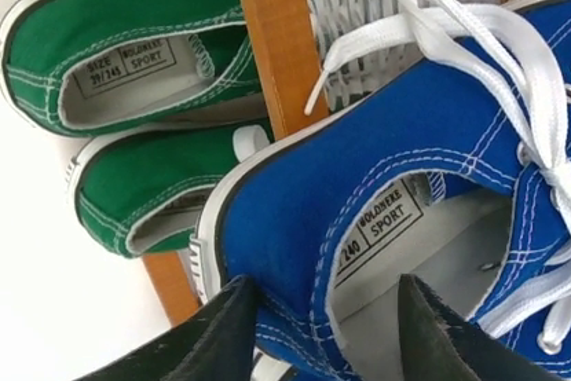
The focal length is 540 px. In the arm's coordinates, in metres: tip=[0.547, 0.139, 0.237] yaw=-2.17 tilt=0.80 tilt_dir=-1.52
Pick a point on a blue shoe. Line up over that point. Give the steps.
Blue shoe: at (461, 134)
Spot straight below the gripper: (134, 155)
Gap right in the image ≈ 0.031 m
Gap up in the image ≈ 0.040 m
Image right, in the arm's axes = (cos(yaw), sin(yaw)) = (cos(-2.17), sin(-2.17)) = (-0.564, -0.826)
Image up, in the arm's axes = (-sin(yaw), cos(yaw)) = (0.826, -0.564)
Move = gap right · image right + gap up · image up = 0.031 · (-0.564, -0.826) + 0.040 · (0.826, -0.564) = (0.016, -0.048) m
New position = tip + move = (0.547, 0.139) + (0.016, -0.048) = (0.563, 0.091) m
Length of the move = √(0.016² + (-0.048)²) = 0.051 m
Lined up before the move (within 0.02 m)? 0.051 ≥ 0.02, so no
